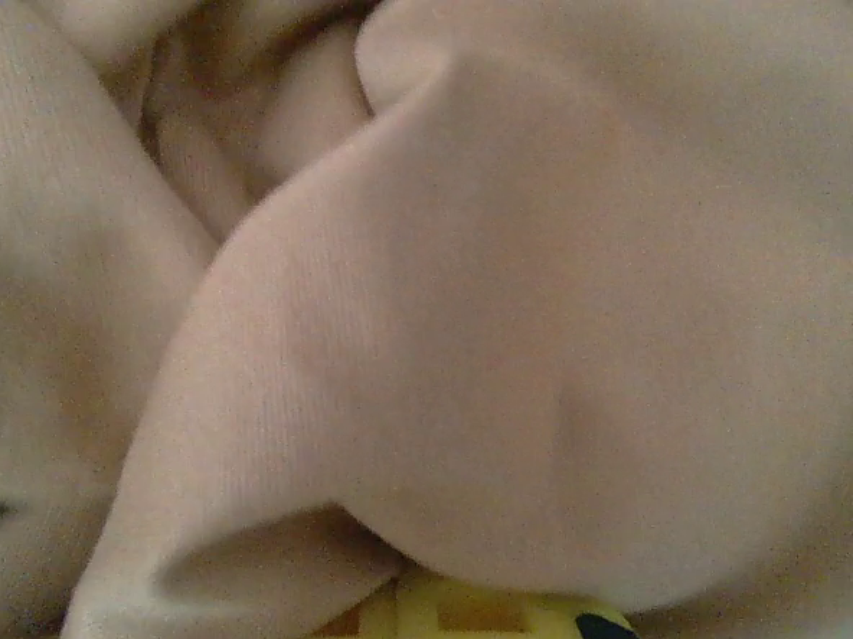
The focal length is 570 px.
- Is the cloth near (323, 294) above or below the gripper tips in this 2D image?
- above
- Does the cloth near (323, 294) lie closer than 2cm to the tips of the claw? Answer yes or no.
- no
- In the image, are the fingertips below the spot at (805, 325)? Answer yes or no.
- yes
